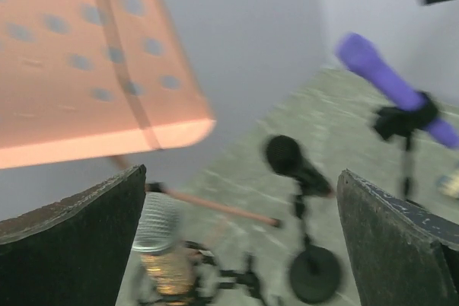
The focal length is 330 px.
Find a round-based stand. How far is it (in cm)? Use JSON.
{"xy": [315, 267], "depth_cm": 64.6}
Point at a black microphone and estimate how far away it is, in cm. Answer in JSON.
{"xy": [288, 164], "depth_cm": 39.6}
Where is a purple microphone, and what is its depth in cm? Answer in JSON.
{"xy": [358, 54], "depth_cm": 44.4}
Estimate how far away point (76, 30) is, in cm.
32.2
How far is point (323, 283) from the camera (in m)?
0.62
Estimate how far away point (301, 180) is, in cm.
44.5
